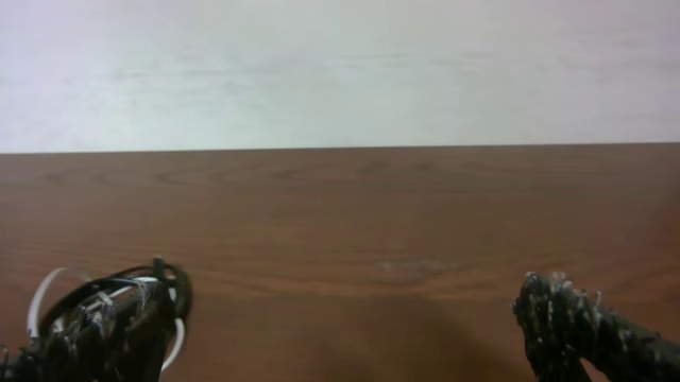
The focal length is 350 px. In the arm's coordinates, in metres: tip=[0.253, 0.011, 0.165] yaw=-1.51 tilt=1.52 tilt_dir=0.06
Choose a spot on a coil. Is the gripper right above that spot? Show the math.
Coil: pixel (48, 292)
Going straight down, the gripper lands: below the picture
Gap right in the picture ≈ -0.302 m
Gap up in the picture ≈ 0.190 m
Picture right, in the arm's axes = (cos(yaw), sin(yaw)) = (cos(-1.51), sin(-1.51)) = (0.061, -0.998)
Picture up, in the arm's axes = (-sin(yaw), cos(yaw)) = (0.998, 0.061)
Move = gap right · picture right + gap up · picture up = -0.302 · (0.061, -0.998) + 0.190 · (0.998, 0.061) = (0.171, 0.313) m
Target = tip + move = (0.253, 0.011) + (0.171, 0.313) = (0.424, 0.324) m
Length of the move = √(0.171² + 0.313²) = 0.357 m
Lined up (within 0.02 m)? 0.357 ≥ 0.02, so no
